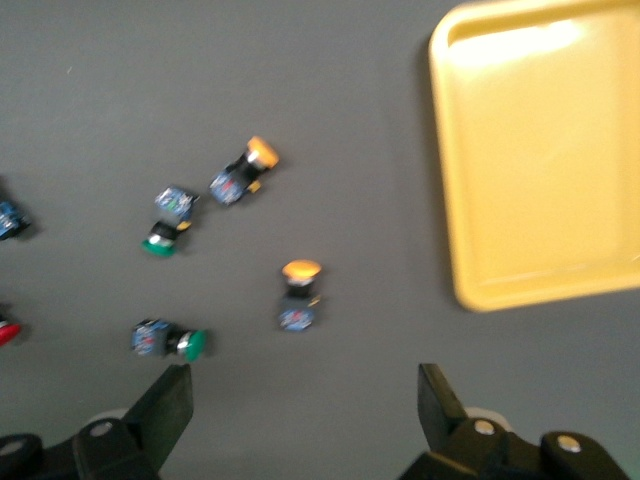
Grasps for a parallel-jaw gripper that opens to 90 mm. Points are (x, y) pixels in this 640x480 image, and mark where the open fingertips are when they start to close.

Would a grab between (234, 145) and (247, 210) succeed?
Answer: Yes

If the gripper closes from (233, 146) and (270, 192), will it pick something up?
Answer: Yes

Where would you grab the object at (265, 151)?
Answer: [[227, 156], [264, 192]]

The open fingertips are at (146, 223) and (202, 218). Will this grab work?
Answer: Yes

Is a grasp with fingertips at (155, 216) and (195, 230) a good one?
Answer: Yes

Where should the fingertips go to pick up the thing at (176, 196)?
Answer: [[153, 212], [198, 229]]

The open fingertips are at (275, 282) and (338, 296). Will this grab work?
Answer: No

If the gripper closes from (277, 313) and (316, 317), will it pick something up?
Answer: Yes

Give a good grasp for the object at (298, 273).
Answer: [[264, 298], [334, 297]]

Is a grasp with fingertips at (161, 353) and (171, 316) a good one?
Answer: Yes

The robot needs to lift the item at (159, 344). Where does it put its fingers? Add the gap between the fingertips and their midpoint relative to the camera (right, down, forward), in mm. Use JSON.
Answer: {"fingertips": [[167, 362], [174, 310]], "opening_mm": 73, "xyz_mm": [-193, 121, 489]}

